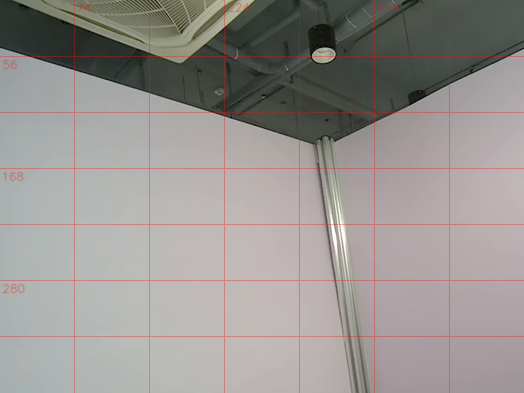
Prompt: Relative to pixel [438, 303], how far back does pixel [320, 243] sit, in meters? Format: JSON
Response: {"value_m": 0.161}

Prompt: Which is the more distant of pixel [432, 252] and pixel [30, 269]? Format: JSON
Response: {"value": "pixel [432, 252]"}

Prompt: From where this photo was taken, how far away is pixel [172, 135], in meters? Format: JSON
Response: {"value_m": 0.692}

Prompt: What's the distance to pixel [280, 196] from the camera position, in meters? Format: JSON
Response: {"value_m": 0.799}

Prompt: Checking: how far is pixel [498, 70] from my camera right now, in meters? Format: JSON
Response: {"value_m": 0.627}

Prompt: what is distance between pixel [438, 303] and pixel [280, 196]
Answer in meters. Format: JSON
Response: {"value_m": 0.361}

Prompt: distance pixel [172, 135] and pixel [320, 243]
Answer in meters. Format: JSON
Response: {"value_m": 0.348}

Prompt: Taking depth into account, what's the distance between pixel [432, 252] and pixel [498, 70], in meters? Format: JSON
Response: {"value_m": 0.320}

